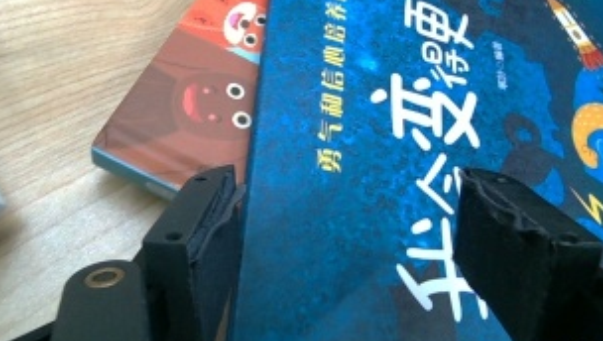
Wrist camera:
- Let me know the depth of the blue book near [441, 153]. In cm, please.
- Roughly 13.7 cm
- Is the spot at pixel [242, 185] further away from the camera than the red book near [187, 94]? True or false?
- False
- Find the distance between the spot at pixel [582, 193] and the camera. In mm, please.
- Roughly 153 mm
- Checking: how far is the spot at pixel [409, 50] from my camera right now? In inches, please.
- Roughly 5.9 in
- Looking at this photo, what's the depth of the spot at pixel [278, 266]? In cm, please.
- Roughly 9.6 cm
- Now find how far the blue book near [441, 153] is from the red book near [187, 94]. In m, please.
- Roughly 0.080 m
